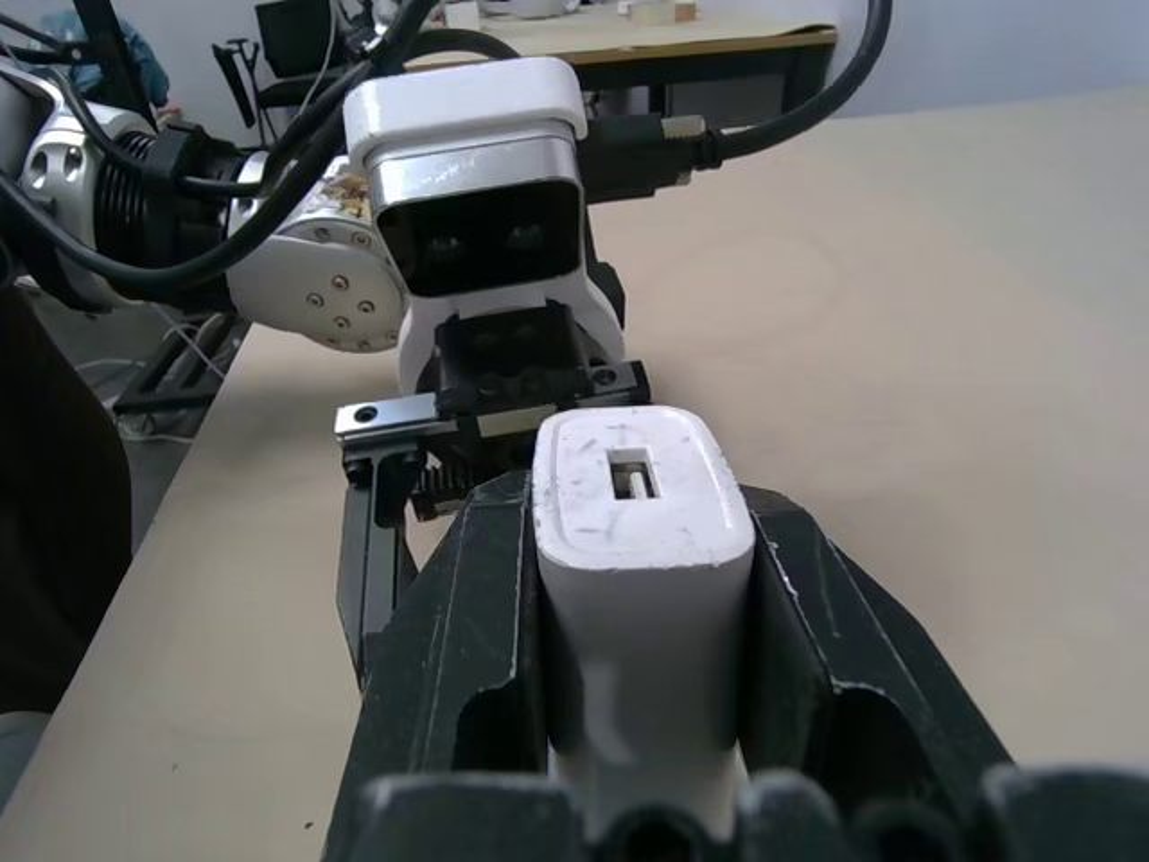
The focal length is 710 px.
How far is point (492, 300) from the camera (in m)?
0.18
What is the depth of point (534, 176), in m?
0.14
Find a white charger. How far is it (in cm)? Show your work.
Position in the image: (643, 530)
Opposite edges: (556, 623), (740, 621)
Size in the image = √((740 − 556)² + (623 − 621)²) = 184 px
True size ≈ 1.8 cm
Distance from the camera = focal length × true size / size in the image = 710 × 1.8 / 184 = 6.9 cm
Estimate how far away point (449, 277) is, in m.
0.16
